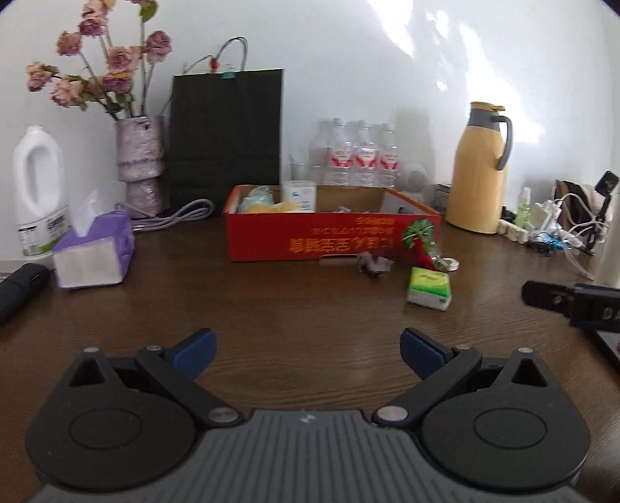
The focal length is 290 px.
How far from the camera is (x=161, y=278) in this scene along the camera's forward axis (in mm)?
341

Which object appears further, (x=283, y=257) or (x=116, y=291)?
(x=283, y=257)

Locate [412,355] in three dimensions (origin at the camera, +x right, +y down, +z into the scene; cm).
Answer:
(4.7, 4.4, 12.1)

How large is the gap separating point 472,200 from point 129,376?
0.682 meters

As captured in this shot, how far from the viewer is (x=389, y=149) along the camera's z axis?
673mm

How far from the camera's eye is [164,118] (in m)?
0.547

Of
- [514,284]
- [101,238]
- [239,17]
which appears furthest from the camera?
[239,17]

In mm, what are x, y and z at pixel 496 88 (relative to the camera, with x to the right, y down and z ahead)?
(593, -544, 657)

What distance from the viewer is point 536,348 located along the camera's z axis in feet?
0.752

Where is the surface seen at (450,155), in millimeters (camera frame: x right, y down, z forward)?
(412, -303, 738)

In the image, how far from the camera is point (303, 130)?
669 millimetres

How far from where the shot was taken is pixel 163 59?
0.433m

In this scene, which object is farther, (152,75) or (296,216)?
(152,75)

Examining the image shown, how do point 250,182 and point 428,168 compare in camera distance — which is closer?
point 250,182

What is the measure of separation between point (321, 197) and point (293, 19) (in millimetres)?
478

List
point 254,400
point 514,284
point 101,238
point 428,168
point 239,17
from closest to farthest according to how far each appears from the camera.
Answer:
point 254,400, point 101,238, point 514,284, point 239,17, point 428,168

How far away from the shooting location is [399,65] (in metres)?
0.617

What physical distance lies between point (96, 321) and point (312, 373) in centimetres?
23.5

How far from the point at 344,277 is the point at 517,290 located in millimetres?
265

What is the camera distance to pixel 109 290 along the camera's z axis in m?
0.301

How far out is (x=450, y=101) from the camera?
670 mm

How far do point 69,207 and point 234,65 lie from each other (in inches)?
24.39

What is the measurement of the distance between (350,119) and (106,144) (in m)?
0.651
